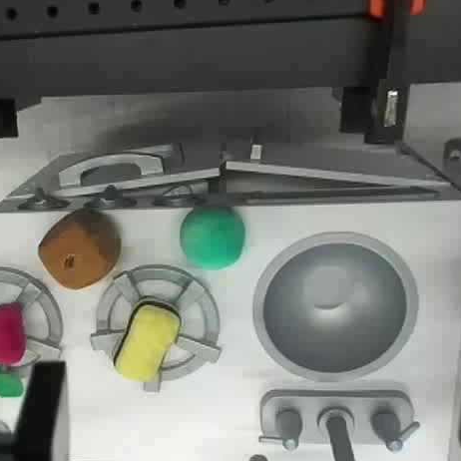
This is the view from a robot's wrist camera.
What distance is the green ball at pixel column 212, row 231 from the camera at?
71 centimeters

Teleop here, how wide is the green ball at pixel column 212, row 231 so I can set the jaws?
6 centimeters

